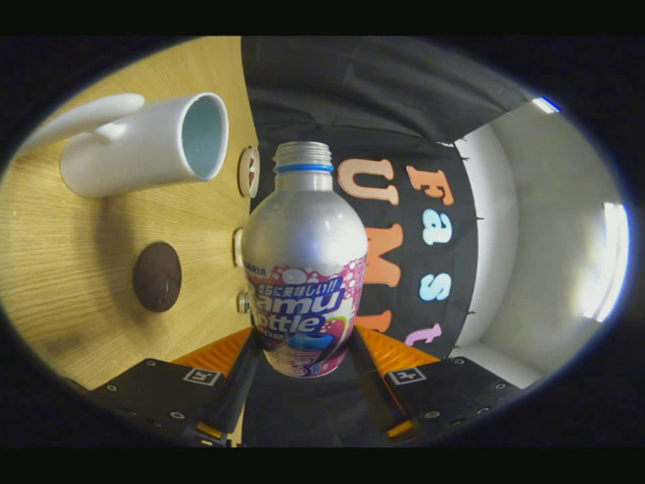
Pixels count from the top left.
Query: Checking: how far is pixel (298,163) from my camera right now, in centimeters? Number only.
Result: 9.1
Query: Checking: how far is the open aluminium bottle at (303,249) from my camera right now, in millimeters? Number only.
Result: 88
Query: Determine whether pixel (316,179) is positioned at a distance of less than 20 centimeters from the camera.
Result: yes
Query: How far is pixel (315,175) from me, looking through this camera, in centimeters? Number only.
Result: 9.5
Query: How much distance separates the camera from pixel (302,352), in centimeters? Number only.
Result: 10.8
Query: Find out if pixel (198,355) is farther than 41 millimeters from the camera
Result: yes
